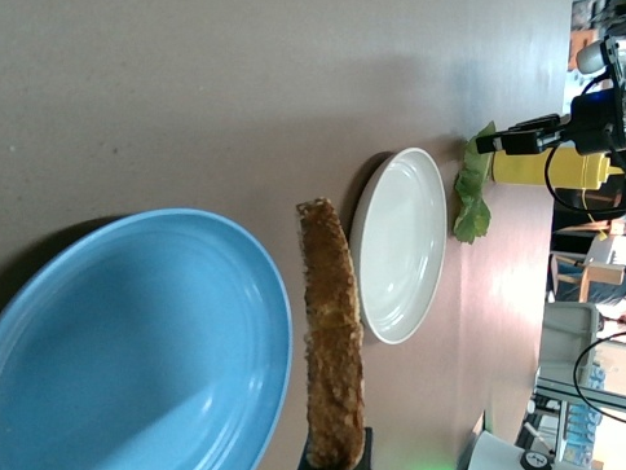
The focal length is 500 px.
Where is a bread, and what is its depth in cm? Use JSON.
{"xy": [333, 303], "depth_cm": 14.0}
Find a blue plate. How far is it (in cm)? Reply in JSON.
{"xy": [123, 394], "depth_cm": 25.8}
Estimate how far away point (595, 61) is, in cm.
53.9
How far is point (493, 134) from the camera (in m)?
0.676
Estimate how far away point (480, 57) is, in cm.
70.8
